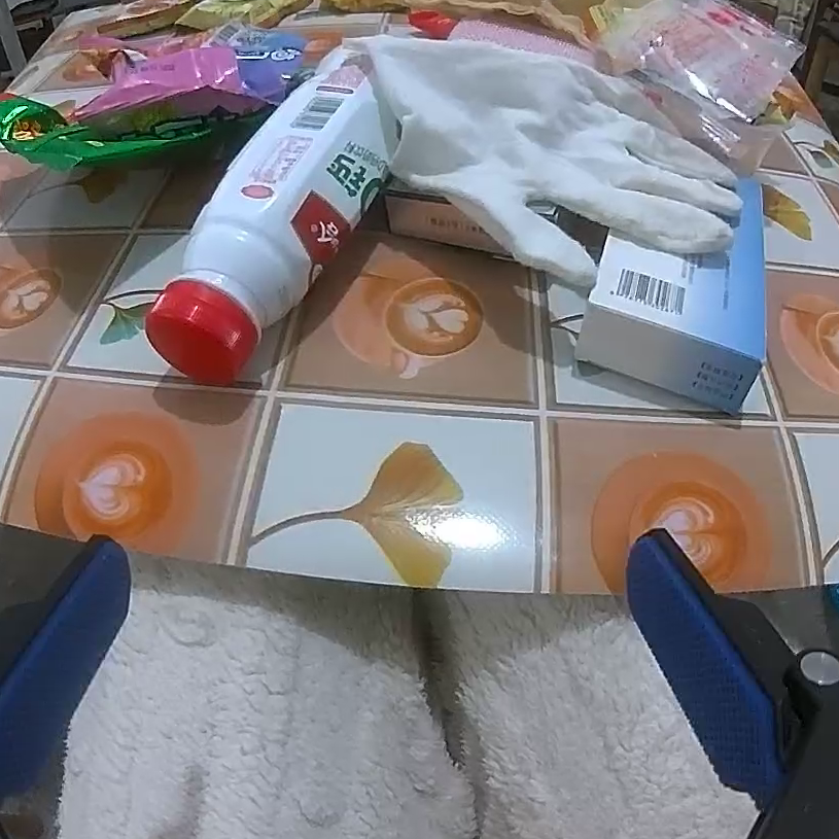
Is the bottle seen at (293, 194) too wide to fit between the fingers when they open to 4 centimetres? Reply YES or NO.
YES

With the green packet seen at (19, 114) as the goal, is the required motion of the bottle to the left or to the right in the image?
left

